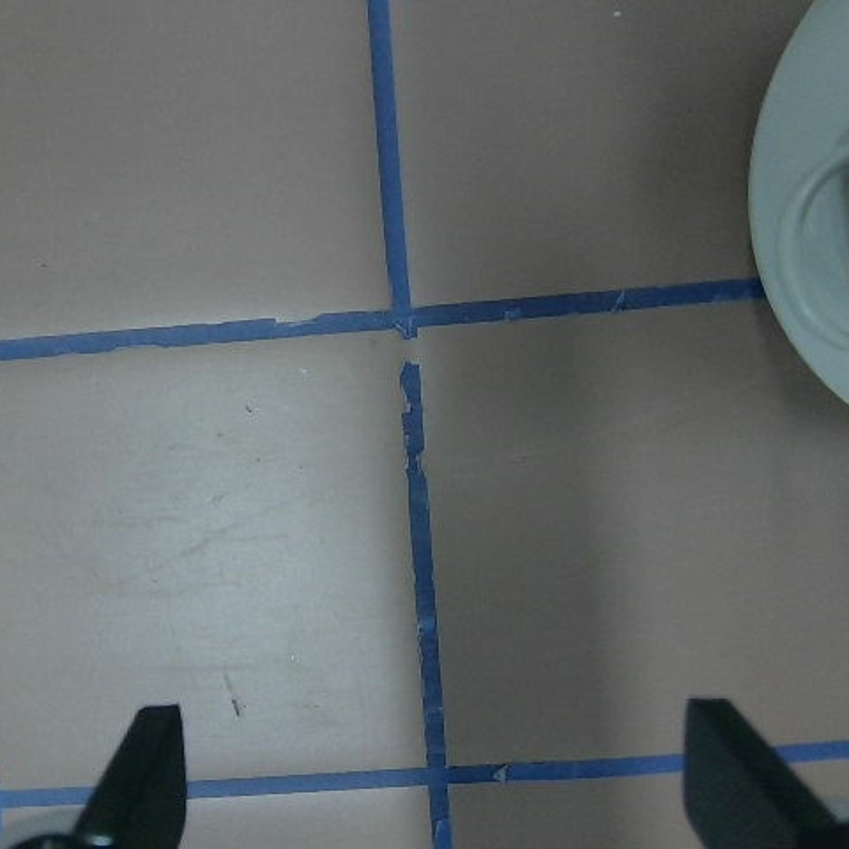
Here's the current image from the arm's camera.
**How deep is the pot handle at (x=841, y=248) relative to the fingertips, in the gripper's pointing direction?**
About 14 centimeters, forward only.

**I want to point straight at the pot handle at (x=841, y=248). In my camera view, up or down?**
Shift up.

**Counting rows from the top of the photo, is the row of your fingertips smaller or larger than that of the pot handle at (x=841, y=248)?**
The row number is larger for the fingertips.

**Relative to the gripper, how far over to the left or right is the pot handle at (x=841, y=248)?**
I'd say 15 centimeters right.

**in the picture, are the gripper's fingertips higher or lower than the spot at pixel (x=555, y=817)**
In the picture, the gripper's fingertips appear higher than the spot at pixel (x=555, y=817).

